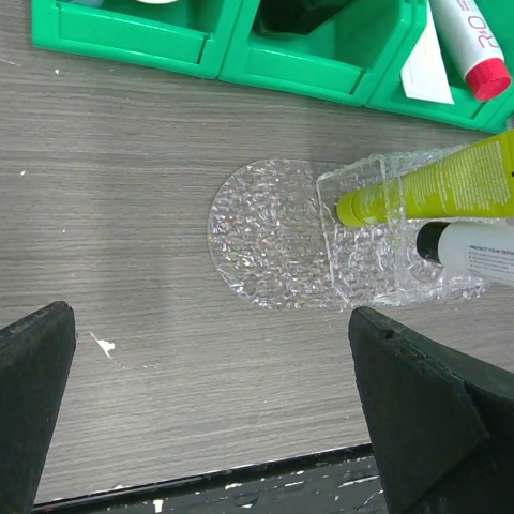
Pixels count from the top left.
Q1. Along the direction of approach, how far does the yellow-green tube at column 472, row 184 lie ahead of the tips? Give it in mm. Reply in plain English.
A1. Looking down the gripper's axis, the fingertips are behind the yellow-green tube at column 472, row 184 by 118 mm.

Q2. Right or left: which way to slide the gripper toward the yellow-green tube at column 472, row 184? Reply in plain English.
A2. Relative to the end effector, the yellow-green tube at column 472, row 184 falls on the right.

